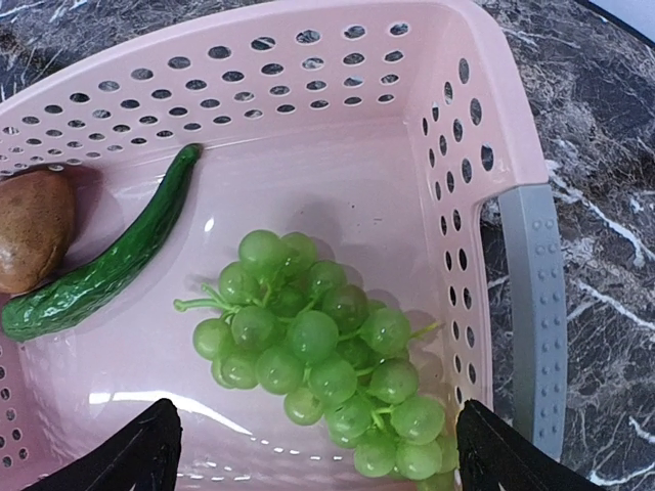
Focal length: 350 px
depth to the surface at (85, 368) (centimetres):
16.9
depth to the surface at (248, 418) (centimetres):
16.0
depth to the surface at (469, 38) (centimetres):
8.5
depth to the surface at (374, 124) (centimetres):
16.2
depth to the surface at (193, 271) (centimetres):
16.6
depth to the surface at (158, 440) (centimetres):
7.8
